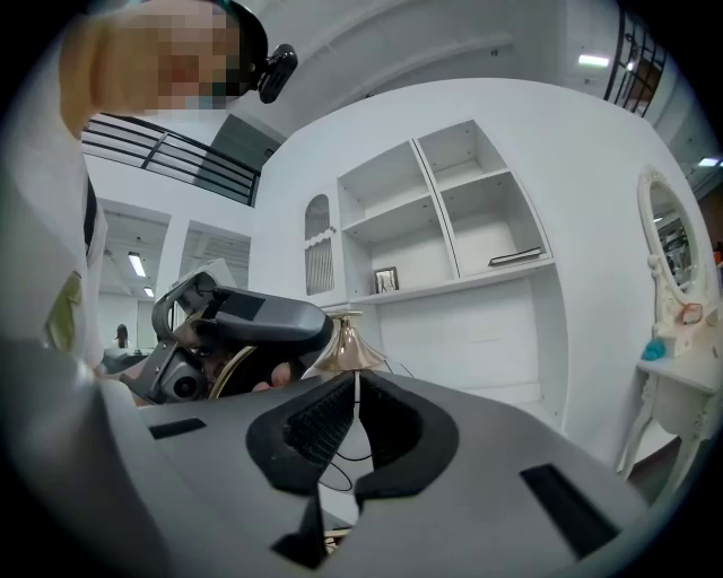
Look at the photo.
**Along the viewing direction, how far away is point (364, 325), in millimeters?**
723 mm

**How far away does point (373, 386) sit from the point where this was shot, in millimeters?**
87 mm

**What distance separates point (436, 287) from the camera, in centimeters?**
50.5 cm

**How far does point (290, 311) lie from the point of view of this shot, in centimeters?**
10.3 cm

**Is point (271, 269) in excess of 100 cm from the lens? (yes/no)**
yes

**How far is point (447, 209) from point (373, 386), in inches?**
28.6 in

